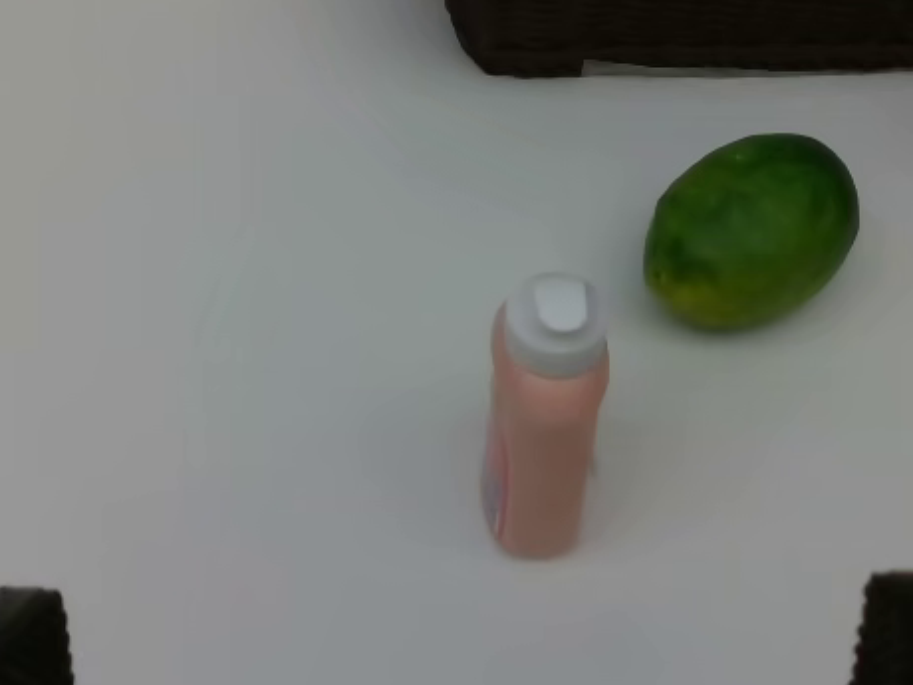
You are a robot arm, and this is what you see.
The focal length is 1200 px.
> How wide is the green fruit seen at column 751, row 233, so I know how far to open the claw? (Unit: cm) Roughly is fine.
8cm
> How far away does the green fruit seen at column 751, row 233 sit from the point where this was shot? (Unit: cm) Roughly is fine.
41cm
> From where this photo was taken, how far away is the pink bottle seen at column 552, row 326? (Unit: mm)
315mm
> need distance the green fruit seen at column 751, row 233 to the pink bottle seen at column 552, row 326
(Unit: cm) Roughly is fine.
13cm
